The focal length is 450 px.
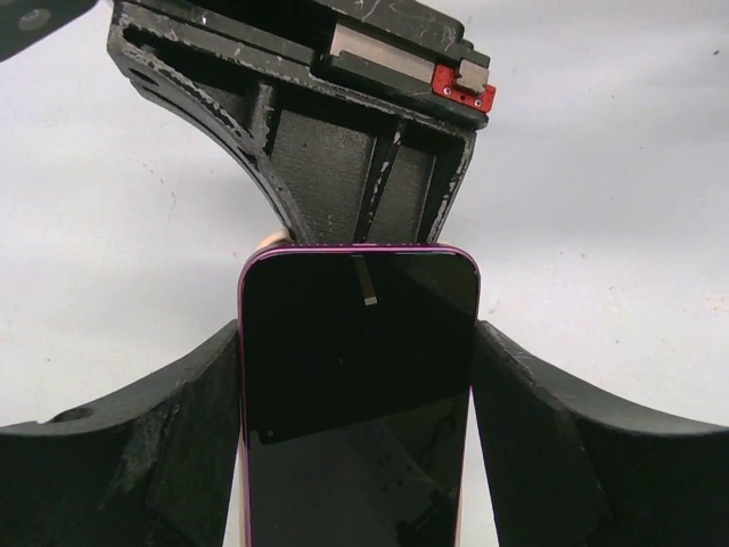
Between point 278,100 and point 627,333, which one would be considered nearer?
point 278,100

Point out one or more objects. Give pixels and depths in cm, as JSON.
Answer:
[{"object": "phone", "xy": [360, 342], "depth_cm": 13.3}]

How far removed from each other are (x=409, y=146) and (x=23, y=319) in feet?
1.230

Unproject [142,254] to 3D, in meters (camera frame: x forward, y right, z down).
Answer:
(0.349, -0.178, -0.018)

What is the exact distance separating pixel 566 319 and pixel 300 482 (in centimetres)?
19.1

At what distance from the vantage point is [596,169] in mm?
284

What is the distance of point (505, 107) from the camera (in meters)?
0.311

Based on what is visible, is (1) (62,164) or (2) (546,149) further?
(1) (62,164)

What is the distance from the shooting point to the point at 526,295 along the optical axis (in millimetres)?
273

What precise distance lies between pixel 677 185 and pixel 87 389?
0.425 m

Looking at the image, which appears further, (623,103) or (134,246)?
(134,246)

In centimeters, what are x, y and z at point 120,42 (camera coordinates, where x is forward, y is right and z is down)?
(10.3, -5.8, -5.5)

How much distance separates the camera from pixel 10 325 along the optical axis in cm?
36.2

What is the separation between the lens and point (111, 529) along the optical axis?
70 millimetres

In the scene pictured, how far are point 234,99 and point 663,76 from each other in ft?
0.982

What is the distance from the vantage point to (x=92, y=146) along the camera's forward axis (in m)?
0.397

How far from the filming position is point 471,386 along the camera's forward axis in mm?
146

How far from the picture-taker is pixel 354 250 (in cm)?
12.8
